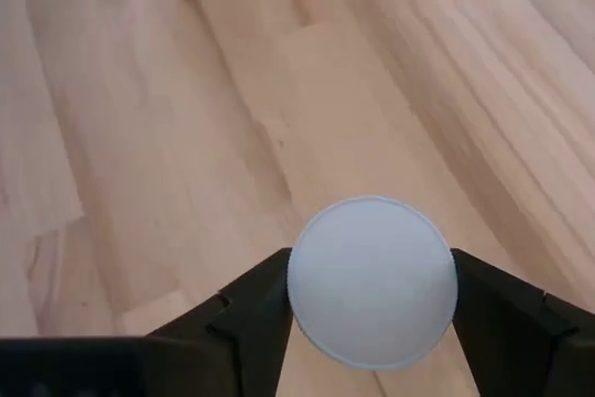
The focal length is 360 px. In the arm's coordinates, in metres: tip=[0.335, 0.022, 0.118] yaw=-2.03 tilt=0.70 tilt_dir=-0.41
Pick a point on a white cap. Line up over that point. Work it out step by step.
White cap: pixel (370, 277)
Going straight down, the gripper lands at: (374, 263)
Offset right in the image ~ -0.002 m
Offset up in the image ~ -0.007 m
Image right, in the arm's axes = (cos(yaw), sin(yaw)) = (cos(-2.03), sin(-2.03)) = (-0.443, -0.896)
Image up, in the arm's axes = (-sin(yaw), cos(yaw)) = (0.896, -0.443)
Move = offset right * image right + offset up * image up = -0.002 * (-0.443, -0.896) + (-0.007) * (0.896, -0.443) = (-0.005, 0.005) m
Target = tip + move = (0.335, 0.022) + (-0.005, 0.005) = (0.330, 0.027) m
Length of the move = sqrt((-0.005)**2 + 0.005**2) = 0.007 m
Already lined up (within 0.02 m)? 0.007 < 0.02, so yes
